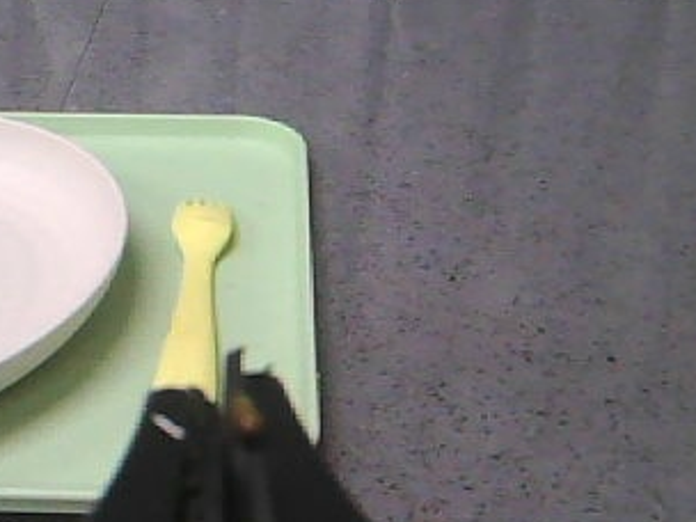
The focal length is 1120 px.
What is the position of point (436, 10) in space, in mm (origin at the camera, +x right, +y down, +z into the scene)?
(58, -165, 744)

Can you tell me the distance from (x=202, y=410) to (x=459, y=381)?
312 mm

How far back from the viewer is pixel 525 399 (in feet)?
1.333

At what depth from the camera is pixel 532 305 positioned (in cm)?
45.6

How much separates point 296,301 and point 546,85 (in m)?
0.264

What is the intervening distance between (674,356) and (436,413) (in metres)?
0.096

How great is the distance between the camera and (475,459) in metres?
0.379

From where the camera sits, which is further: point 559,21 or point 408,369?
point 559,21

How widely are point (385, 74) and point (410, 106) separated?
45 mm

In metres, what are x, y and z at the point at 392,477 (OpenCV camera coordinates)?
(0.013, 0.068, 0.369)

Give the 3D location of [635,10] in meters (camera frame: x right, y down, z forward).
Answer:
(0.185, -0.163, 0.754)

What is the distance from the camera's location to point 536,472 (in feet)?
1.232

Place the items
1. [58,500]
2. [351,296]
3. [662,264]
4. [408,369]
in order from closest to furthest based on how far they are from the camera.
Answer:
[58,500] → [408,369] → [351,296] → [662,264]

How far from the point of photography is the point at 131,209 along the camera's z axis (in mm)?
498

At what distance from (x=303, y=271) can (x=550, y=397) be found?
0.346 feet

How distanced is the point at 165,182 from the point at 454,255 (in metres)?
0.138

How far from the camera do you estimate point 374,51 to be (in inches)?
26.81

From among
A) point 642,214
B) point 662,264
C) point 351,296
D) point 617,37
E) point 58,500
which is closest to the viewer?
point 58,500

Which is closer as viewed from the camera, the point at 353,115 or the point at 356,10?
the point at 353,115

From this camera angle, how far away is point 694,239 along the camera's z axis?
0.506 meters

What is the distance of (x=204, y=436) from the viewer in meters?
0.100

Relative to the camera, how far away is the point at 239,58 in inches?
26.11

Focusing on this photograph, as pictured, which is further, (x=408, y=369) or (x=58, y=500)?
(x=408, y=369)
